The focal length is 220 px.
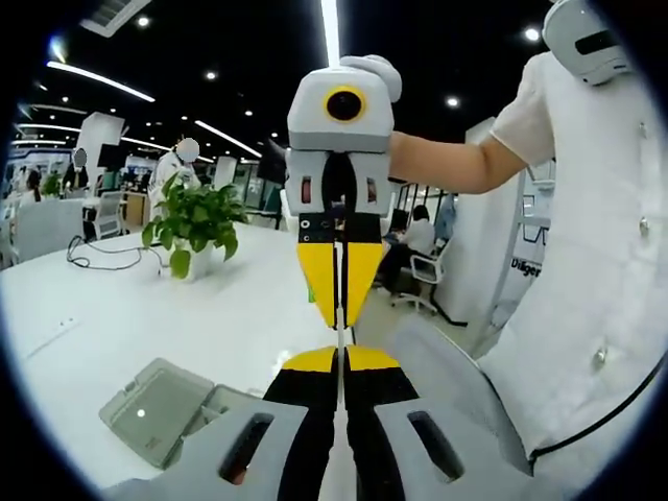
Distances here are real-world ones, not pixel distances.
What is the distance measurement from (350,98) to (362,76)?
0.018 metres

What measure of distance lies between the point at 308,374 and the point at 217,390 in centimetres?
23.0

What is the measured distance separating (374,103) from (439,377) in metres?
0.296

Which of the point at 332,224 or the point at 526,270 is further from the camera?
the point at 526,270

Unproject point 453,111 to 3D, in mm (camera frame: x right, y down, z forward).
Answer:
(1688, -2026, 2444)

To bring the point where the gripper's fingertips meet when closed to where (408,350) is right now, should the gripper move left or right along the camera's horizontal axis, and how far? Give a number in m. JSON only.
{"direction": "right", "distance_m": 0.101}

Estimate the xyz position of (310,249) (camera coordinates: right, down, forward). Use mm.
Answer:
(-16, 1, 120)

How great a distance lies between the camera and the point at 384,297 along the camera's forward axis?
2.693 m

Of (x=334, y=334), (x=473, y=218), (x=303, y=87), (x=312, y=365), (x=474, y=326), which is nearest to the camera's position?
(x=312, y=365)

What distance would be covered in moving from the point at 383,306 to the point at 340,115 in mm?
2460

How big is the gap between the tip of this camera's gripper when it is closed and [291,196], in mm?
101

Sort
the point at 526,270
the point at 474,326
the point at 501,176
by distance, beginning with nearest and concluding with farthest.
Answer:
the point at 501,176 → the point at 526,270 → the point at 474,326

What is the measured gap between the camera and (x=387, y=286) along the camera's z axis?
2.829 metres

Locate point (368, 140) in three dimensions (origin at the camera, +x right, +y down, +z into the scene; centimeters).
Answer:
(2.2, -8.0, 14.7)

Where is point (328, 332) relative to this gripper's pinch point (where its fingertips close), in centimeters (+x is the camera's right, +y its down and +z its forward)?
(-2.8, 13.6, 36.9)

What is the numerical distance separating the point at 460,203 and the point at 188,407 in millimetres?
3008

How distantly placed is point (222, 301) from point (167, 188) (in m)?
0.394

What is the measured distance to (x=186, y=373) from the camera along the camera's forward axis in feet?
0.709

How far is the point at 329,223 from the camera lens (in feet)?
0.418

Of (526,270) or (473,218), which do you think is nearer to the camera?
(526,270)

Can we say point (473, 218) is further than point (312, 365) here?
Yes

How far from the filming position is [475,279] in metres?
2.008

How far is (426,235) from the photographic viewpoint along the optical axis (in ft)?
8.175

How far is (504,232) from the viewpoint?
1.713m

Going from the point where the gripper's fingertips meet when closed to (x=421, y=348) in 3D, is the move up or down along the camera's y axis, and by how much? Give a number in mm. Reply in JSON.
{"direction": "down", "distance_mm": 84}

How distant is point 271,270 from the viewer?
2.701 feet

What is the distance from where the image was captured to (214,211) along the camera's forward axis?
0.545 metres
